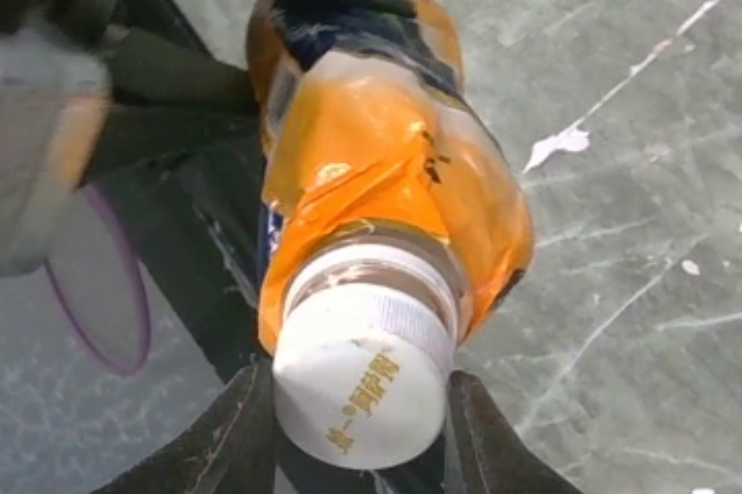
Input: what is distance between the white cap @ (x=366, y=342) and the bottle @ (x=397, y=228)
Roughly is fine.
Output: I'd say 27 millimetres.
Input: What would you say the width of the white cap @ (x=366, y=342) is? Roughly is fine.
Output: Around 27 millimetres, I'd say.
